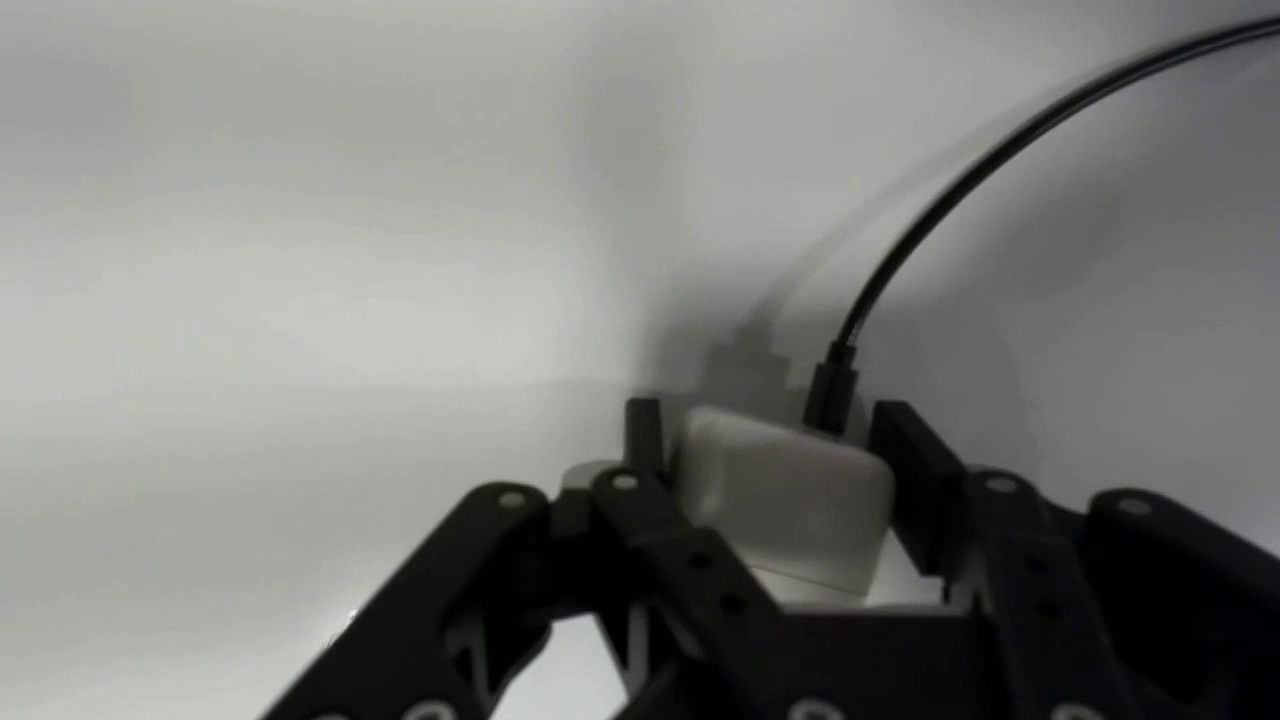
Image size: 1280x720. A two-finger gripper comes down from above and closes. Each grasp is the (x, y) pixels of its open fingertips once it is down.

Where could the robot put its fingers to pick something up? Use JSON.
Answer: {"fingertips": [[788, 339], [886, 375]]}

